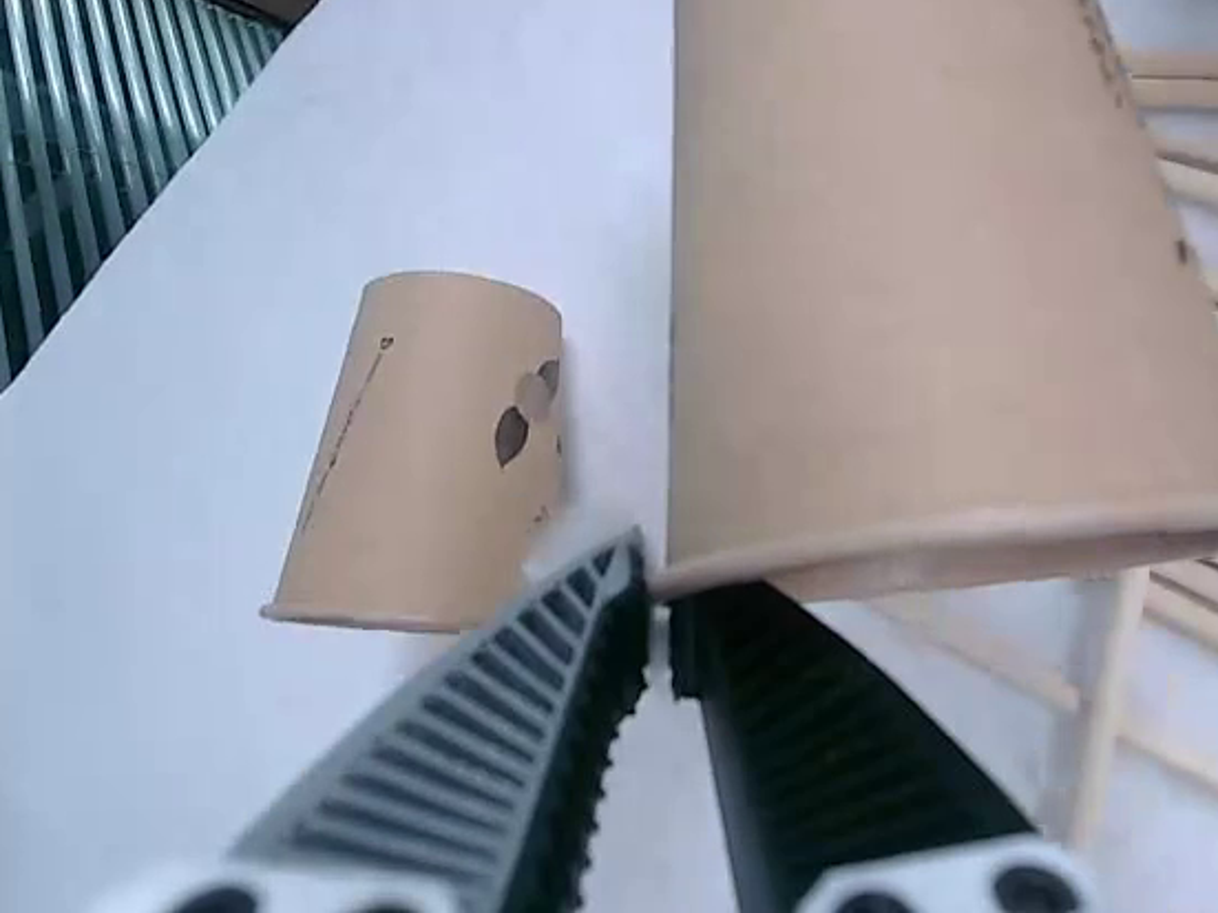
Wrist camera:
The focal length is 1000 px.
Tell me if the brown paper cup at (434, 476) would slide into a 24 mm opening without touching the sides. no
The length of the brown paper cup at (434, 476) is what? ~85 mm
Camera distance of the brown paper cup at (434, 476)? ~225 mm
